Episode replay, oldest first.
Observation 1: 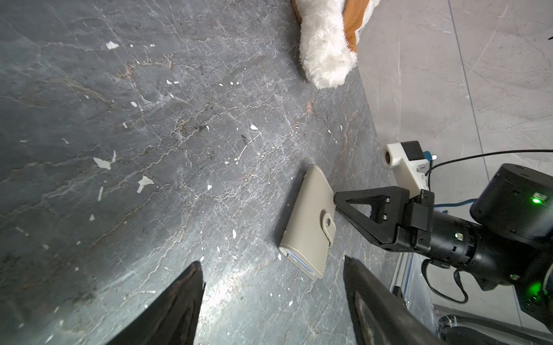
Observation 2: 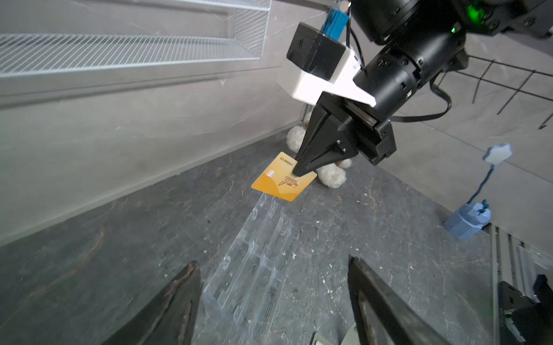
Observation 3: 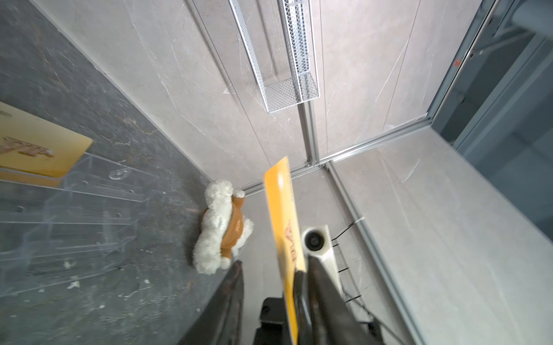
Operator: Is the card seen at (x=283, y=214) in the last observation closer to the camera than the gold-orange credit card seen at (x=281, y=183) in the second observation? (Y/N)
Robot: Y
